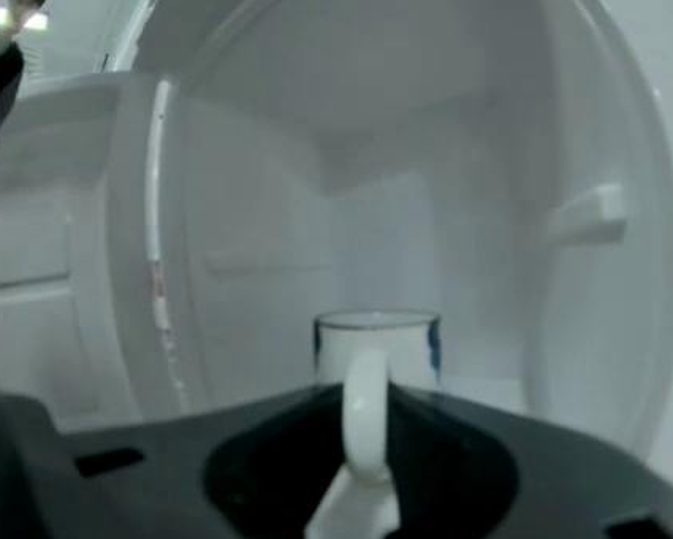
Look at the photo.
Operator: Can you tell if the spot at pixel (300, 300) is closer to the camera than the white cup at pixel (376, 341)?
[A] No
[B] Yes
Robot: A
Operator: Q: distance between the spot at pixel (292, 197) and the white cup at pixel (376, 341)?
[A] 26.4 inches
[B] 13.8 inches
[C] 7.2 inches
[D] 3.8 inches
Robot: C
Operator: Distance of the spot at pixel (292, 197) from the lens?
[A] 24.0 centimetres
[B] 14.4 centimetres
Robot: A
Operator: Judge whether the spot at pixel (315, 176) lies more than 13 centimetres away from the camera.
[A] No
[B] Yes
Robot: B
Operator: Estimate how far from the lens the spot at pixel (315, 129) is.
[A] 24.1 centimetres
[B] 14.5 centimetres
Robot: A
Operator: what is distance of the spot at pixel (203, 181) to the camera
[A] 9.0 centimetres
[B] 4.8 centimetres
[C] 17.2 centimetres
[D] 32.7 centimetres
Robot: C
